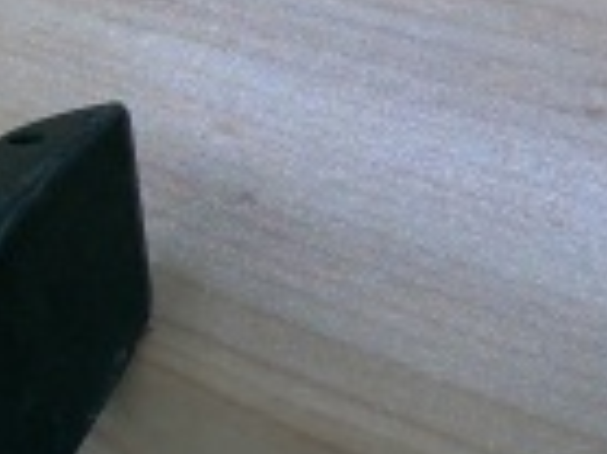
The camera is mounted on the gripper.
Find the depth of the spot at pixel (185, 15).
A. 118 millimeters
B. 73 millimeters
A
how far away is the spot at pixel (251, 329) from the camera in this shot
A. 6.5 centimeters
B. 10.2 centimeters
B
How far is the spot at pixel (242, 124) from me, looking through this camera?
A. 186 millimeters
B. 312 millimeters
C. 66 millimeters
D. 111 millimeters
D
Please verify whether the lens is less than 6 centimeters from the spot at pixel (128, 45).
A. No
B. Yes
A
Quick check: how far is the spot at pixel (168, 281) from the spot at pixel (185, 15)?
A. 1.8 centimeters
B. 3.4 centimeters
B
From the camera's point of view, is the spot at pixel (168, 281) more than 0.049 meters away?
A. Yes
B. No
A
